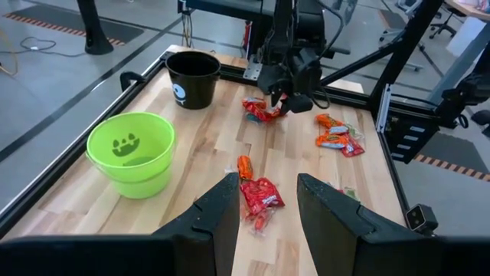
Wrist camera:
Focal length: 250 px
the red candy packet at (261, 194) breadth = 68mm
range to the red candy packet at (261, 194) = 509mm
